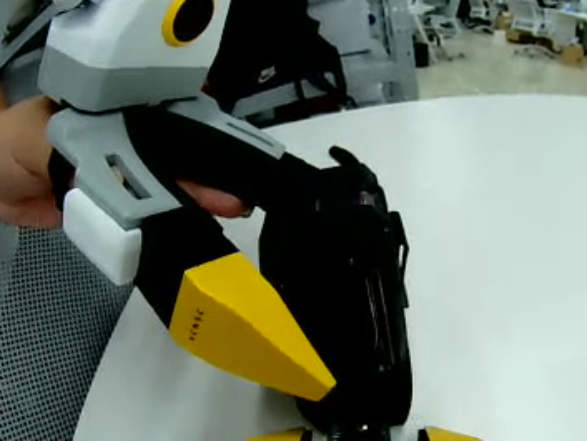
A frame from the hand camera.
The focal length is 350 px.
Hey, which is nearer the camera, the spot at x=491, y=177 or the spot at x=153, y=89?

the spot at x=153, y=89

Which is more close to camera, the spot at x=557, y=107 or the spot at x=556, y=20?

the spot at x=557, y=107

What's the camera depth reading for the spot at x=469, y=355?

13.6 cm

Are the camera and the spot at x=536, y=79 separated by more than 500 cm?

no

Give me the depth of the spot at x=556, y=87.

214.0 cm

